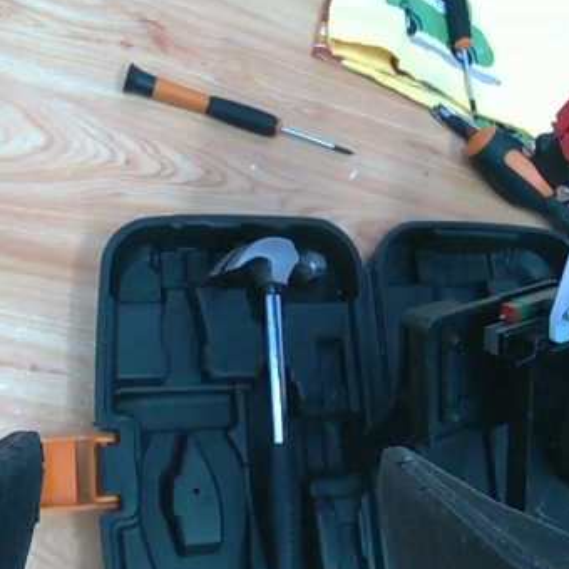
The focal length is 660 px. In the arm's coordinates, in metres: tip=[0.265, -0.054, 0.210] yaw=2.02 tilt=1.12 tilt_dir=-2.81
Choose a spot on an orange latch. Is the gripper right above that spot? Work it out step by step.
Orange latch: at (72, 492)
Where the gripper would land: (126, 491)
Offset right in the image ~ -0.023 m
Offset up in the image ~ 0.000 m
Image right, in the arm's axes = (cos(yaw), sin(yaw)) = (cos(2.02), sin(2.02)) = (-0.434, 0.901)
Image up, in the arm's axes = (-sin(yaw), cos(yaw)) = (-0.901, -0.434)
Move = offset right * image right + offset up * image up = -0.023 * (-0.434, 0.901) + 0.000 * (-0.901, -0.434) = (0.010, -0.021) m
Goal = tip + move = (0.265, -0.054) + (0.010, -0.021) = (0.275, -0.075) m
Distance to move = sqrt(0.010**2 + (-0.021)**2) = 0.023 m
Lined up (within 0.02 m)? 0.023 >= 0.02, so no
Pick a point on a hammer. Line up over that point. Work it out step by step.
Hammer: at (273, 263)
Where the gripper would land: (126, 491)
Offset right in the image ~ 0.067 m
Offset up in the image ~ 0.116 m
Image right, in the arm's axes = (cos(yaw), sin(yaw)) = (cos(2.02), sin(2.02)) = (-0.434, 0.901)
Image up, in the arm's axes = (-sin(yaw), cos(yaw)) = (-0.901, -0.434)
Move = offset right * image right + offset up * image up = 0.067 * (-0.434, 0.901) + 0.116 * (-0.901, -0.434) = (-0.134, 0.010) m
Goal = tip + move = (0.265, -0.054) + (-0.134, 0.010) = (0.131, -0.044) m
Distance to move = sqrt((-0.134)**2 + 0.010**2) = 0.134 m
Already lined up (within 0.02 m)? 0.134 >= 0.02, so no
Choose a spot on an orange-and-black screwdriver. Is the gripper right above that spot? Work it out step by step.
Orange-and-black screwdriver: at (231, 112)
Where the gripper would land: (126, 491)
Offset right in the image ~ 0.051 m
Offset up in the image ~ 0.219 m
Image right, in the arm's axes = (cos(yaw), sin(yaw)) = (cos(2.02), sin(2.02)) = (-0.434, 0.901)
Image up, in the arm's axes = (-sin(yaw), cos(yaw)) = (-0.901, -0.434)
Move = offset right * image right + offset up * image up = 0.051 * (-0.434, 0.901) + 0.219 * (-0.901, -0.434) = (-0.219, -0.049) m
Goal = tip + move = (0.265, -0.054) + (-0.219, -0.049) = (0.046, -0.103) m
Distance to move = sqrt((-0.219)**2 + (-0.049)**2) = 0.224 m
Lined up (within 0.02 m)? 0.224 >= 0.02, so no
